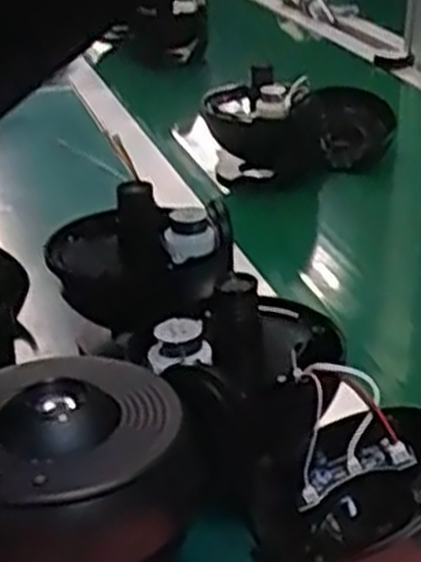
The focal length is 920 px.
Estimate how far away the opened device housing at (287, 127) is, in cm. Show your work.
Edges: (209, 131), (393, 110)
True span ≈ 18.9 cm
Span in pixels = √((393 − 209)² + (131 − 110)²) = 185 px
Depth = focal length × true span ÷ span in pixels = 920 × 18.9 ÷ 185 = 94.0 cm
